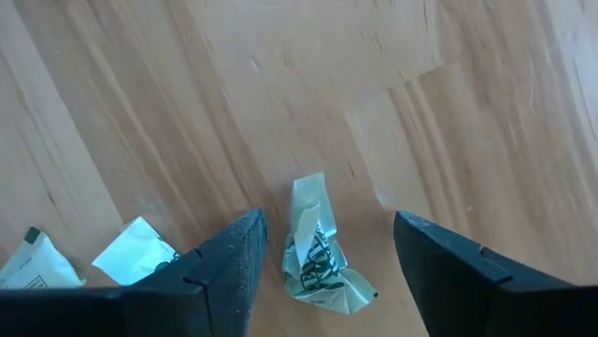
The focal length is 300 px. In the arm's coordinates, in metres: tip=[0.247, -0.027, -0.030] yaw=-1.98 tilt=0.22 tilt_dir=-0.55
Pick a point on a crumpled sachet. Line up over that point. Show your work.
Crumpled sachet: pixel (316, 252)
Spot straight below the gripper: (333, 221)
Offset right in the image ~ -0.007 m
Offset up in the image ~ -0.004 m
Image right, in the arm's axes = (cos(yaw), sin(yaw)) = (cos(-1.98), sin(-1.98)) = (-0.398, -0.917)
Image up, in the arm's axes = (-sin(yaw), cos(yaw)) = (0.917, -0.398)
Move = offset right * image right + offset up * image up = -0.007 * (-0.398, -0.917) + (-0.004) * (0.917, -0.398) = (-0.001, 0.008) m
New position = tip + move = (0.247, -0.027) + (-0.001, 0.008) = (0.246, -0.019) m
Length of the move = sqrt((-0.001)**2 + 0.008**2) = 0.008 m
Lined up already (within 0.02 m)? 0.008 < 0.02, so yes
